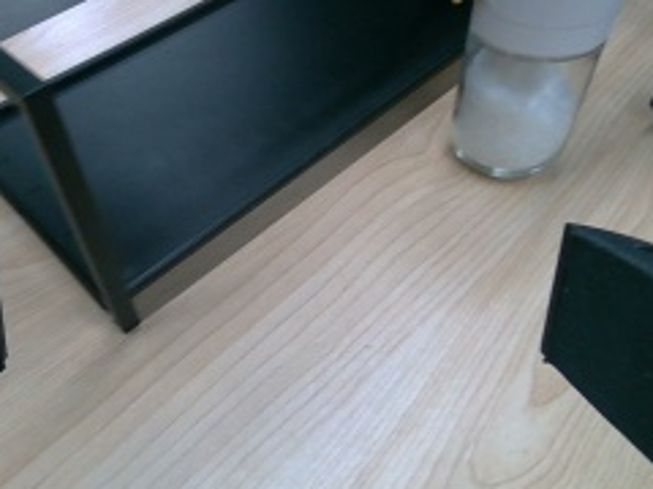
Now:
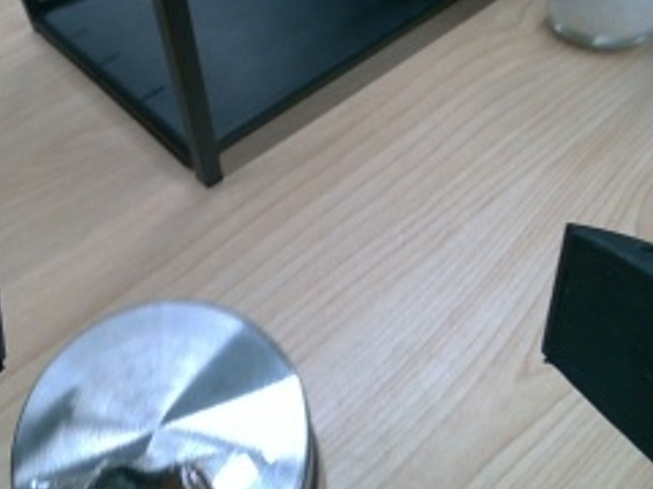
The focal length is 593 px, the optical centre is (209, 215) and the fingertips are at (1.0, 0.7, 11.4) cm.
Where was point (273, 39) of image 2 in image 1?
[191, 170]
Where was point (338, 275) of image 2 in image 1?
[251, 431]
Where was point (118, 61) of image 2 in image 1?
[39, 193]
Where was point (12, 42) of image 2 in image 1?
out of view
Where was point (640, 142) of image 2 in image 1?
[537, 277]
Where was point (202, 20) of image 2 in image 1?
[121, 150]
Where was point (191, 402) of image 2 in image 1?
out of view
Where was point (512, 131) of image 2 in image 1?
[420, 266]
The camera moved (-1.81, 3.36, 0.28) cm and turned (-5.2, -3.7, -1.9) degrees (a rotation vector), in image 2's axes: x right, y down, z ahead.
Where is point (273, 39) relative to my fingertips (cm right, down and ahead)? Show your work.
Match in image 1: (191, 170)
Lens distortion: small
With the camera's turn undone = (191, 170) rotated by (5.2, 3.7, 1.9) degrees = (232, 115)
Parallax in y = 115 - 39 = 76 px
Pixels from centre = 115 - 215 = -100 px
Depth = (focal length * move down - pixels from centre * move ahead) / parallax = (593 * 3.36 - (-100) * 0.28) / 76 = (1992.48 - (-28)) / 76 = 2020.48 / 76 = 26.6 cm
Right of the camera = (x - centre x) * depth / focal length = (273 - 209) * 26.6 / 593 = 2.9 cm
Down from the camera = (y - centre y) * depth / focal length = (39 - 215) * 26.6 / 593 = -7.9 cm
Offset = (right, down, depth) - fingertips = (2.9, -7.9, 26.6) - (1.0, 0.7, 11.4) = (1.9, -8.6, 15.2) cm
If I closed now, would that point be between the fingertips? no
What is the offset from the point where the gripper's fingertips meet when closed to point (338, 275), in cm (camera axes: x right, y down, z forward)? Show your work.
Match in image 1: (251, 431)
Lens distortion: small
With the camera's turn undone = (251, 431) rotated by (5.2, 3.7, 1.9) degrees = (282, 375)
Parallax in y = 375 - 275 = 100 px
Pixels from centre = 375 - 215 = 160 px
Depth = (focal length * move down - pixels from centre * move ahead) / parallax = (593 * 3.36 - 160 * 0.28) / 100 = (1992.48 - 44.8) / 100 = 1947.68 / 100 = 19.5 cm
Right of the camera = (x - centre x) * depth / focal length = (338 - 209) * 19.5 / 593 = 4.2 cm
Down from the camera = (y - centre y) * depth / focal length = (275 - 215) * 19.5 / 593 = 2.0 cm
Offset = (right, down, depth) - fingertips = (4.2, 2.0, 19.5) - (1.0, 0.7, 11.4) = (3.2, 1.3, 8.1) cm
If I closed now, would that point be between the fingertips? no
